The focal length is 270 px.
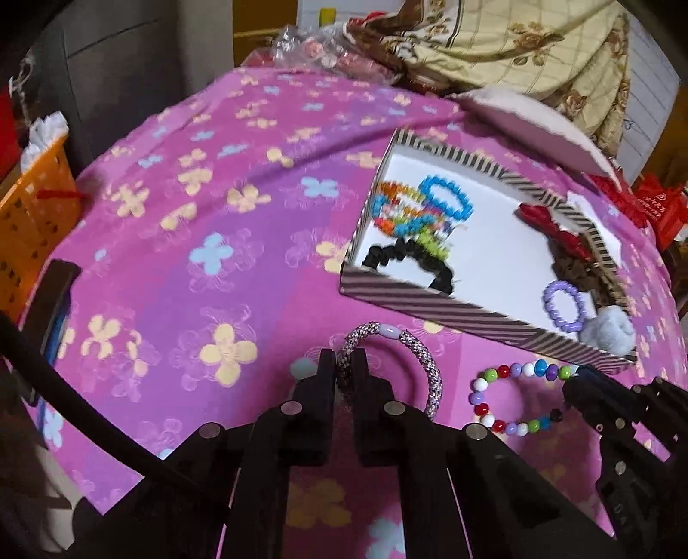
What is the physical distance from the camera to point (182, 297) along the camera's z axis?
17.6cm

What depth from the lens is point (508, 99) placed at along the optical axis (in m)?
0.341

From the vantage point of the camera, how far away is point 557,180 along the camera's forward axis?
15.22 inches

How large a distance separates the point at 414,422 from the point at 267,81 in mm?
665

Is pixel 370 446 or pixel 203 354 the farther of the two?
pixel 203 354

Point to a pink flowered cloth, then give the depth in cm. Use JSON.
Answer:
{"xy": [214, 258], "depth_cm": 19.8}

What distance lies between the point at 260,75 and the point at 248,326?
2.105 feet

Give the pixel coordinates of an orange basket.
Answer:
[29, 219]

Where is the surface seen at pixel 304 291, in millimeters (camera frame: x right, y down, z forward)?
(-29, 2, 191)

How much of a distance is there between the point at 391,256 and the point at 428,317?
59 mm

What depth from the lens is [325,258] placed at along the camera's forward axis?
0.684 feet

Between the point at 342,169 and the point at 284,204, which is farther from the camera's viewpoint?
the point at 342,169

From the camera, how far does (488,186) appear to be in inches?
11.61

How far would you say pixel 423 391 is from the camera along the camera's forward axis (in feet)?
0.523

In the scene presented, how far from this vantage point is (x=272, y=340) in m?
0.169

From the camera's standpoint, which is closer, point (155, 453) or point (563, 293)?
point (155, 453)

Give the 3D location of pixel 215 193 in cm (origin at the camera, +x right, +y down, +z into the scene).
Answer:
(-12.7, -9.4, 22.7)

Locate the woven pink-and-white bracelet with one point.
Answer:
[425,357]

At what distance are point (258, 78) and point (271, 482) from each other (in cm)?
68.9

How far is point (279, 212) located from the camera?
0.232 meters
